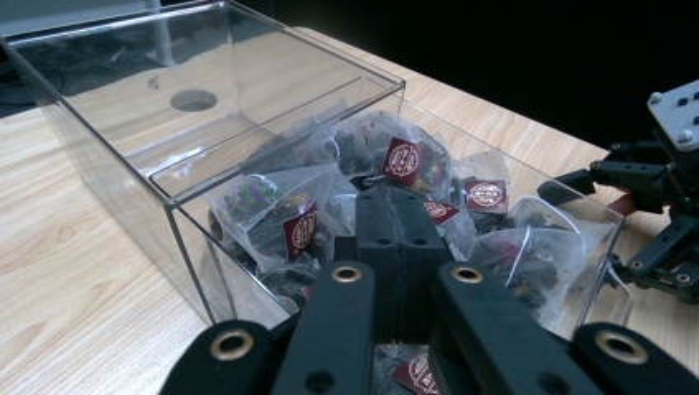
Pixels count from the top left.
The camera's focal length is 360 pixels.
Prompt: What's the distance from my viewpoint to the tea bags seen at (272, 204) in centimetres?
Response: 13.8 cm

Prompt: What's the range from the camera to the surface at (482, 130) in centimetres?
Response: 39.7 cm

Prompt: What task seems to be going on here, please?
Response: Picking small bags from a container

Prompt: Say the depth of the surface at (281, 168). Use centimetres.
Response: 15.9 cm

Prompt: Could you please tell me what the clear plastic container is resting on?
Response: The clear plastic container is resting on a light wood-grain surface.

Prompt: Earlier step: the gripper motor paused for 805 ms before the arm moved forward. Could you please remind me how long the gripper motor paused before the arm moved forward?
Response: 805 ms

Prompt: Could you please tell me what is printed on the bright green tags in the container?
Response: The tags are not bright green; they are dark red with a pale printed emblem.

